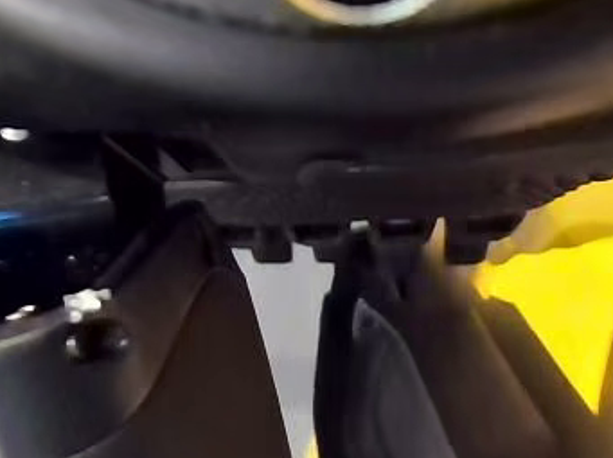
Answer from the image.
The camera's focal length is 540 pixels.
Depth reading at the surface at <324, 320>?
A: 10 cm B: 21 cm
A
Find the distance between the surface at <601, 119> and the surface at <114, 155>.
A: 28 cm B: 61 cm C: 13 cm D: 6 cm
D
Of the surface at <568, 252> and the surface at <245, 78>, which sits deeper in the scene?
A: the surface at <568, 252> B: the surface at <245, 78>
A
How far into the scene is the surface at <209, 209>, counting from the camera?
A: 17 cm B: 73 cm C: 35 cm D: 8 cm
D
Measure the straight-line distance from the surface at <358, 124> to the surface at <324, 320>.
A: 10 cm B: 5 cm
B
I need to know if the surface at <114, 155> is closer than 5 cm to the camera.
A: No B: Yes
A
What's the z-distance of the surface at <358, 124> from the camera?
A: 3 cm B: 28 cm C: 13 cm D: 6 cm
D
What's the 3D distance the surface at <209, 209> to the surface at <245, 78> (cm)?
3 cm
